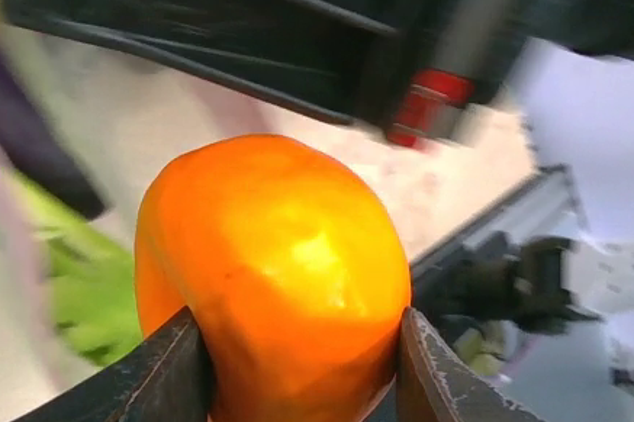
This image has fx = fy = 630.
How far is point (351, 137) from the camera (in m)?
0.592
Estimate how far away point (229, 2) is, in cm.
13.0
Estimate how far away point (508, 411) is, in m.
0.086
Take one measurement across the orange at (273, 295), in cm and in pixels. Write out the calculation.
Actual span: about 4.5 cm
Opposite edges: (202, 332), (396, 232)
Span in pixels = sqrt((396 - 202)^2 + (332 - 232)^2) = 218 px
